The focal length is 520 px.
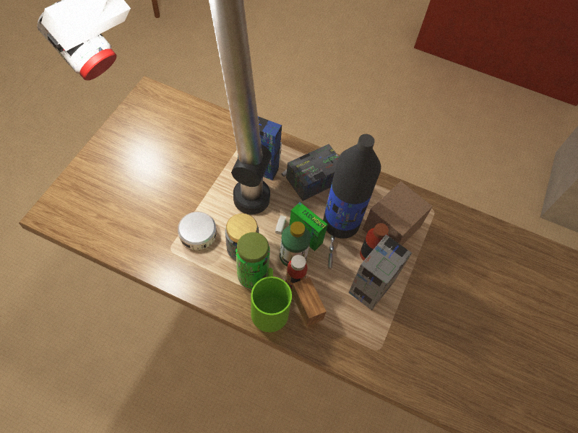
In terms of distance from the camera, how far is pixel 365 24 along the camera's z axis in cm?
277.4

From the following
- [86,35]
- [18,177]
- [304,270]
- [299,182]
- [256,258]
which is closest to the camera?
[86,35]

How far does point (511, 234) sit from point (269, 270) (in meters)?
0.605

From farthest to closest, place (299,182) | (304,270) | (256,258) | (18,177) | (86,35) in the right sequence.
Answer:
(18,177) → (299,182) → (304,270) → (256,258) → (86,35)

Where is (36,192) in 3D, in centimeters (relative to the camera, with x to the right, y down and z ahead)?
(-103.8, -10.0, 213.2)

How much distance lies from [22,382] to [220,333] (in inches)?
26.74

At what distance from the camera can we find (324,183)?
124.1 cm

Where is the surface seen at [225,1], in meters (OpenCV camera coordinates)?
(-0.093, -0.312, 0.752)

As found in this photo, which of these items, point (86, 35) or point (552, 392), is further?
point (552, 392)

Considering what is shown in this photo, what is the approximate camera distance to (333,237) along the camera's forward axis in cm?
120.0

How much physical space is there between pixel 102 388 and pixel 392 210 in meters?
1.223

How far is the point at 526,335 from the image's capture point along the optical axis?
1118 millimetres

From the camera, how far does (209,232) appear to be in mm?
1156

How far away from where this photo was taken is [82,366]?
5.897 ft

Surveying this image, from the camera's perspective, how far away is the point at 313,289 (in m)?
1.084

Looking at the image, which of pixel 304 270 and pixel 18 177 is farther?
pixel 18 177

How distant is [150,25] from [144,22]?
0.044 m

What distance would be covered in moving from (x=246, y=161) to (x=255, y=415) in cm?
104.2

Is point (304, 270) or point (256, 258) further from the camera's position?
point (304, 270)

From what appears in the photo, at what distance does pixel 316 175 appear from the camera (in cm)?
121.3

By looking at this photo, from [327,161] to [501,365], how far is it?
1.923ft

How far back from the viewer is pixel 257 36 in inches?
105.31

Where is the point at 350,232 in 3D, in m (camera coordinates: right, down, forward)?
(0.141, 0.036, 1.186)
